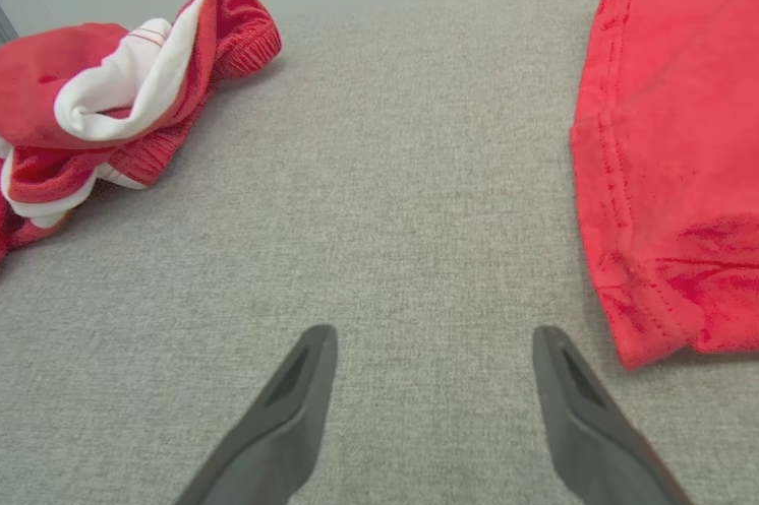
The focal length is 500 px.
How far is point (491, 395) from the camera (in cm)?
13.9
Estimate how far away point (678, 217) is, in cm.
14.1
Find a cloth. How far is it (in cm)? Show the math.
Position in the image: (91, 92)
Opposite edges: (1, 47), (94, 183)
Apparent span = √((94 − 1)² + (183 − 47)²) = 165 px
Real span ≈ 6.1 cm
Distance = focal length × real span / apparent span = 500 × 6.1 / 165 = 18.5 cm
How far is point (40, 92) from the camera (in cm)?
17.3
